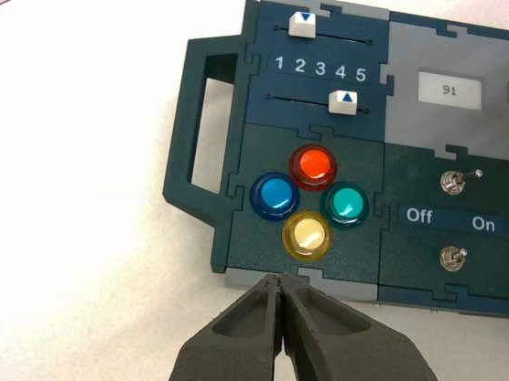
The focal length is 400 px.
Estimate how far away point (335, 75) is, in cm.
28.4
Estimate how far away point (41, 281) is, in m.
0.321
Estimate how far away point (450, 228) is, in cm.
27.0
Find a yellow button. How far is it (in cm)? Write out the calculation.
Position in the image: (306, 228)
Endpoints: (282, 235), (331, 235)
Span in the image = 331 − 282 = 49 px
Actual span ≈ 3.2 cm
Depth = focal length × actual span / span in the image = 400 × 3.2 / 49 = 26.1 cm
